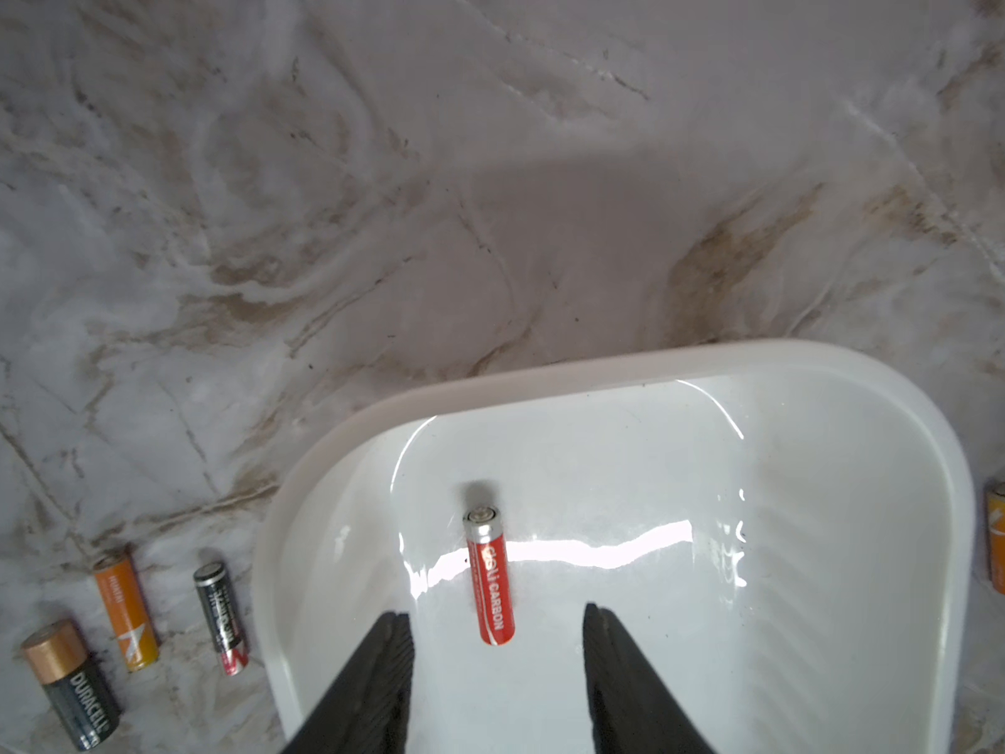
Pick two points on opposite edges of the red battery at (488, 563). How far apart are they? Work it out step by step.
Real size ≈ 5.0 cm
Endpoints: (480, 507), (500, 644)
Apparent size = √((500 - 480)² + (644 - 507)²) = 138 px
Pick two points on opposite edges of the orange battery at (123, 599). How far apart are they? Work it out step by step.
Real size ≈ 4.5 cm
Endpoints: (108, 554), (145, 666)
Apparent size = √((145 - 108)² + (666 - 554)²) = 118 px
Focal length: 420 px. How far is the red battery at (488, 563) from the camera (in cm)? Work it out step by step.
Distance from the camera = focal length × real size / apparent size = 420 × 5.0 / 138 = 15.2 cm
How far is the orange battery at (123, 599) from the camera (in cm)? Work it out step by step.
Distance from the camera = focal length × real size / apparent size = 420 × 4.5 / 118 = 16.0 cm
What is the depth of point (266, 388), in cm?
15.3
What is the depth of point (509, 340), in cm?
15.2
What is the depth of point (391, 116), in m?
0.136
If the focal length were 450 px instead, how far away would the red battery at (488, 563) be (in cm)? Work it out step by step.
Distance from the camera = focal length × real size / apparent size = 450 × 5.0 / 138 = 16.3 cm
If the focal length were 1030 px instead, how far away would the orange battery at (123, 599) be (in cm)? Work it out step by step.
Distance from the camera = focal length × real size / apparent size = 1030 × 4.5 / 118 = 39.3 cm
